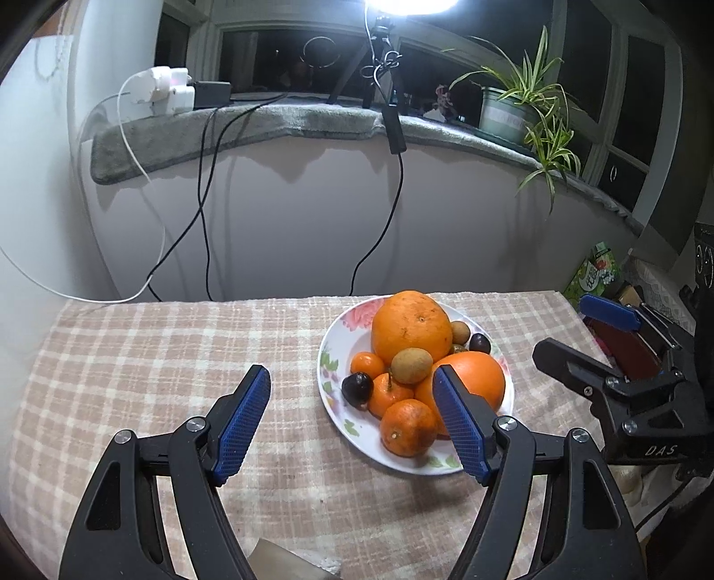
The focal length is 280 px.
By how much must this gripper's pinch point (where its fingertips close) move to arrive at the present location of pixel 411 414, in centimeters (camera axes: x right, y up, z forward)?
(3.8, -4.0, 2.9)

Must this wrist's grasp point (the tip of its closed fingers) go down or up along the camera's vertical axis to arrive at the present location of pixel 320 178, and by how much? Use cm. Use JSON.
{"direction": "up", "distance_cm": 20.0}

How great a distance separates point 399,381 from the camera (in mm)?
190

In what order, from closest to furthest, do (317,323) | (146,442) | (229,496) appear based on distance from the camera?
(146,442), (229,496), (317,323)

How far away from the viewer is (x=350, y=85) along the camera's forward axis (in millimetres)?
345

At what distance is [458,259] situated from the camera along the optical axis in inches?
20.36

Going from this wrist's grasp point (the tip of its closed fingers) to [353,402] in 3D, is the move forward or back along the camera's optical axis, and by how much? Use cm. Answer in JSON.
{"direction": "forward", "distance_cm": 6.1}

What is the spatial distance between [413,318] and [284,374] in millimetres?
121

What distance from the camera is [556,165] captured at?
0.28 metres

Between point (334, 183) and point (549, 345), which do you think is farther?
point (334, 183)

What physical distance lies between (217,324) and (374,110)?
1.098ft

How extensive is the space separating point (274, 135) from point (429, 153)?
0.727ft

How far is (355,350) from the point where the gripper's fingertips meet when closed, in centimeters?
11.1

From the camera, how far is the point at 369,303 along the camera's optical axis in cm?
26.5

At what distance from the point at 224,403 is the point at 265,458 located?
0.400 feet

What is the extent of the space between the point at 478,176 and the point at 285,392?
42.9cm

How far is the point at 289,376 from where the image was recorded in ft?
0.75

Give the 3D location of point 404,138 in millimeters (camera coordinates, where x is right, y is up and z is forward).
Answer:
(74, 219, 332)

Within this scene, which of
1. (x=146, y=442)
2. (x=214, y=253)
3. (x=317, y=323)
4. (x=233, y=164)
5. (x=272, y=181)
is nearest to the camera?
(x=146, y=442)

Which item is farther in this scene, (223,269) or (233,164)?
(223,269)

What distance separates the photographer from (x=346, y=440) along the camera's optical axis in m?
0.19

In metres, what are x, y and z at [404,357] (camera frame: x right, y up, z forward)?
(0.037, -0.043, 0.189)

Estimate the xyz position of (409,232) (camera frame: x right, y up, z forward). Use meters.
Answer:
(0.098, 0.110, 0.451)

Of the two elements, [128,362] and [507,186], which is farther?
[507,186]

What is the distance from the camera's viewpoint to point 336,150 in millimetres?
333

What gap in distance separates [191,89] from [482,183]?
1.548ft

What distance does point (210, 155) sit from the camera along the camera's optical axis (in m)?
0.29
